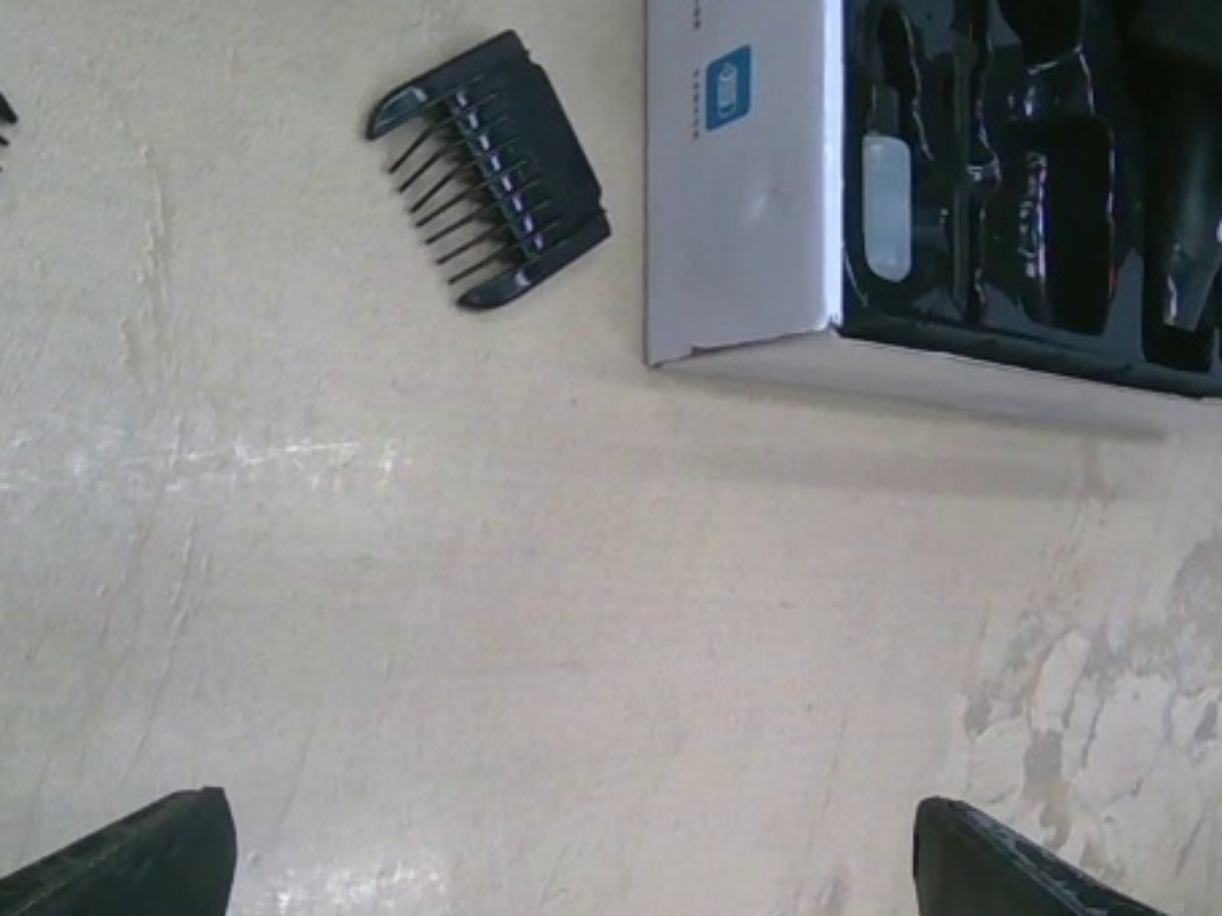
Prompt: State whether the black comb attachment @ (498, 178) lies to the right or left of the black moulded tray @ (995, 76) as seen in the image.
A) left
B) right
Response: A)

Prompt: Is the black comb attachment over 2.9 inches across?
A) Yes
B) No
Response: B)

